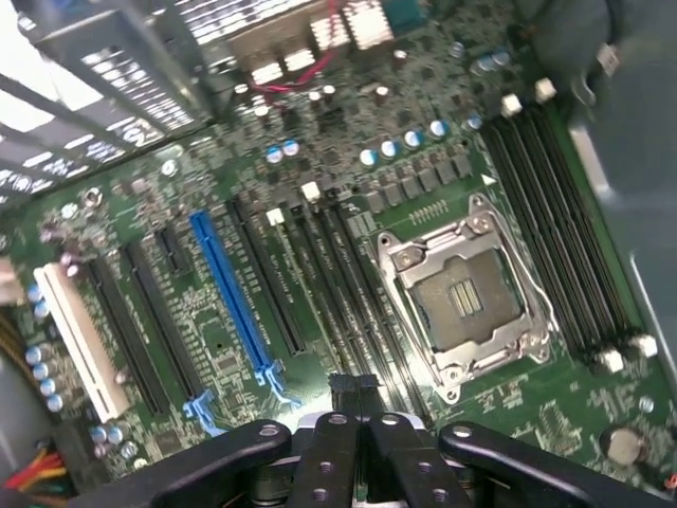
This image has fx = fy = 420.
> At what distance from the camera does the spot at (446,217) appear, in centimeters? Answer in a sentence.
The spot at (446,217) has a depth from the camera of 23 centimeters.
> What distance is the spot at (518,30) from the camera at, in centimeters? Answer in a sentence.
The spot at (518,30) has a depth from the camera of 23 centimeters.
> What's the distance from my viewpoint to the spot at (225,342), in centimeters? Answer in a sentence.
Measured from the camera, the spot at (225,342) is 23 centimeters away.
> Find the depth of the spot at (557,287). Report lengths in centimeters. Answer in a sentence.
The estimated depth of the spot at (557,287) from the camera is 23 centimeters.
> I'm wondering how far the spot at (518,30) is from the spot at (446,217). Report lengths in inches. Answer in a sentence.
The estimated distance from the spot at (518,30) to the spot at (446,217) is 4 inches.
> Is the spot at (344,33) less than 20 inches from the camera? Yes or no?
yes
